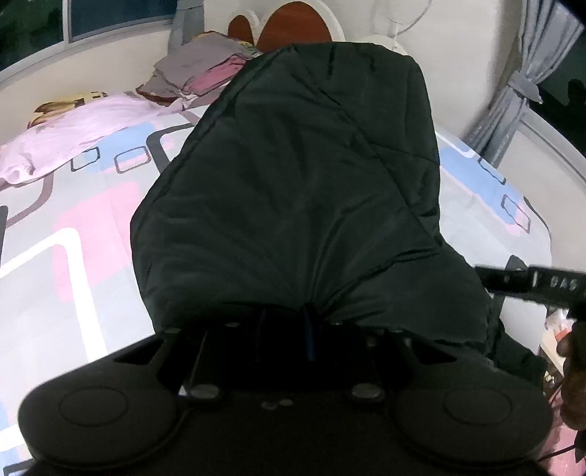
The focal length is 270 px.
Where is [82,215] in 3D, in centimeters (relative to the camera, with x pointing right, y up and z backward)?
(-30.2, 4.4, -31.9)

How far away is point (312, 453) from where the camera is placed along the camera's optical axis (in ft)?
0.134

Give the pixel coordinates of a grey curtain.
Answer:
(513,95)

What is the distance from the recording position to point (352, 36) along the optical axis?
961 mm

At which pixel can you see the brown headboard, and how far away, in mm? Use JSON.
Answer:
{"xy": [293, 27], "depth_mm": 1090}

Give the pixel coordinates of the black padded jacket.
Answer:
(300,175)

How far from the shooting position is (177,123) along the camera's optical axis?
19.53 inches

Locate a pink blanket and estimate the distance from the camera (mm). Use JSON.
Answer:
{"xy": [73, 128], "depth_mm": 490}

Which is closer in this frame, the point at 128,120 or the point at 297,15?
the point at 128,120

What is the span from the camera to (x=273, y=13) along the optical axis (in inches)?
43.84

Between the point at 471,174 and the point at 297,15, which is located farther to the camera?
the point at 297,15

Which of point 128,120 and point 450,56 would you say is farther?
point 450,56

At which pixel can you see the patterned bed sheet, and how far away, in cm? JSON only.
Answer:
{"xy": [55, 256], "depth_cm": 26.9}

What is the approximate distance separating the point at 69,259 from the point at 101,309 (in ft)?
0.323

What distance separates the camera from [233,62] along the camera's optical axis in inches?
43.42

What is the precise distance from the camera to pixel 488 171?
61.0cm

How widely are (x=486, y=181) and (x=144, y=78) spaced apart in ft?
6.109

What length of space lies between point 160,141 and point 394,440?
534mm

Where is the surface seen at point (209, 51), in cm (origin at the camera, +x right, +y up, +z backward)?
(-41.1, 102.5, -113.2)

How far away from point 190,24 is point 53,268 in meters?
1.745

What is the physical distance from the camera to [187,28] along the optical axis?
122.3 cm

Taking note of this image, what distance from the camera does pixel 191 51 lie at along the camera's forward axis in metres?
1.162
